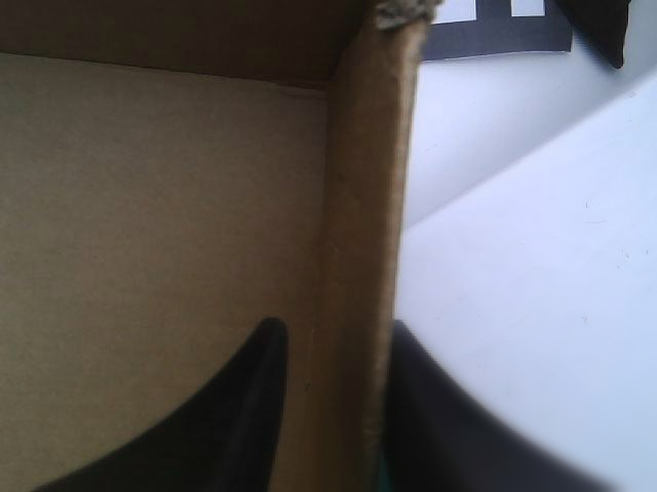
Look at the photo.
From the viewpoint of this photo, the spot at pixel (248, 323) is 0.183m away.
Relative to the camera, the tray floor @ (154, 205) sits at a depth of 0.178m.
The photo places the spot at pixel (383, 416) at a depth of 0.102m.
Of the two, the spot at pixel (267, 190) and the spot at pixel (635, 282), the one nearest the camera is the spot at pixel (267, 190).
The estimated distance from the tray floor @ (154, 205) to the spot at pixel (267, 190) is 0.040m.
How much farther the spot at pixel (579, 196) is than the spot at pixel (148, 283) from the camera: 0.114m.
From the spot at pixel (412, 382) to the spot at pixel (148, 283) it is 0.118m.
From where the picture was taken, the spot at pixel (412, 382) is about 0.090m away.
